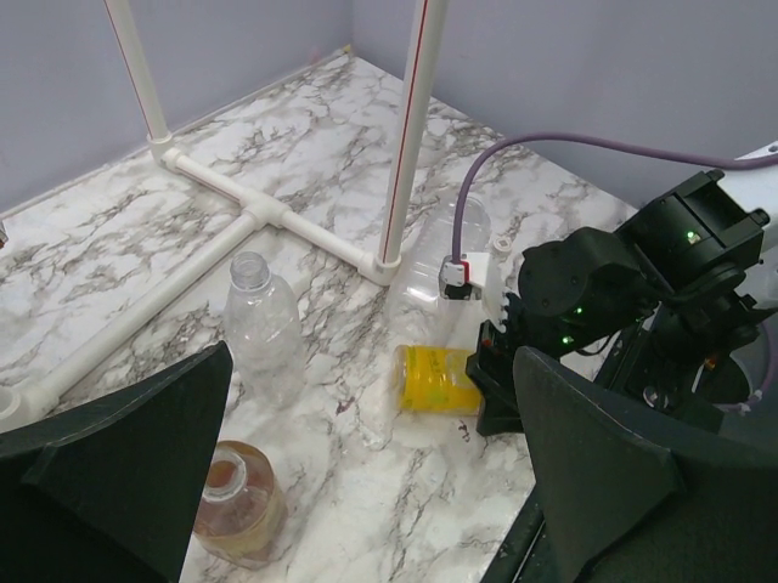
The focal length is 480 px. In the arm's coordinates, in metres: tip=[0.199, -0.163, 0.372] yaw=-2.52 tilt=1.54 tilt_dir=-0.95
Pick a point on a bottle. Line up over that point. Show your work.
Bottle: at (263, 333)
Spot straight below the gripper: (337, 560)
Gap right in the picture ≈ -0.075 m
Gap up in the picture ≈ 0.137 m
Picture right, in the arm's axes = (cos(yaw), sin(yaw)) = (cos(-2.52), sin(-2.52)) = (-0.813, -0.582)
Picture up, in the arm's axes = (-sin(yaw), cos(yaw)) = (0.582, -0.813)
Move = gap right × picture right + gap up × picture up = -0.075 × (-0.813, -0.582) + 0.137 × (0.582, -0.813) = (0.141, -0.068) m
New position = tip + move = (0.199, -0.163) + (0.141, -0.068) = (0.340, -0.231) m
Length of the move = √(0.141² + (-0.068)²) = 0.157 m
Lined up to begin with (within 0.02 m)? 0.157 ≥ 0.02, so no
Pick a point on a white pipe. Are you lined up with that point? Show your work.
White pipe: at (419, 102)
Spot straight below the gripper: (337, 560)
Gap right in the picture ≈ 0.039 m
Gap up in the picture ≈ 0.308 m
Picture right, in the arm's axes = (cos(yaw), sin(yaw)) = (cos(-2.52), sin(-2.52)) = (-0.813, -0.582)
Picture up, in the arm's axes = (-sin(yaw), cos(yaw)) = (0.582, -0.813)
Move = gap right × picture right + gap up × picture up = 0.039 × (-0.813, -0.582) + 0.308 × (0.582, -0.813) = (0.148, -0.273) m
New position = tip + move = (0.199, -0.163) + (0.148, -0.273) = (0.347, -0.436) m
Length of the move = √(0.148² + (-0.273)²) = 0.311 m
Lined up (within 0.02 m)? 0.311 ≥ 0.02, so no
